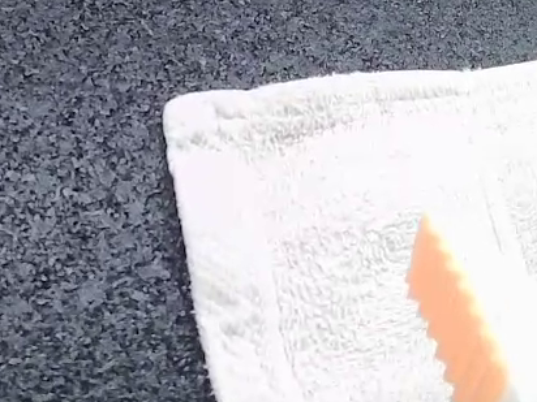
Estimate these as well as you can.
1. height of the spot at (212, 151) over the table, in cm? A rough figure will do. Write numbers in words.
zero centimetres
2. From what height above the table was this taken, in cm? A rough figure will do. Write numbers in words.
fourteen centimetres
